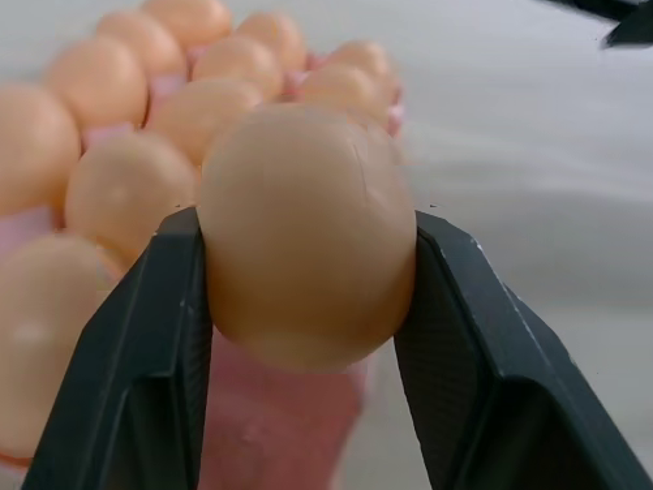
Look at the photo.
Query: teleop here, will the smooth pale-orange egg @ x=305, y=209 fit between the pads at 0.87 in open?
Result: no
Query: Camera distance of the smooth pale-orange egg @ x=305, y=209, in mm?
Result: 77 mm
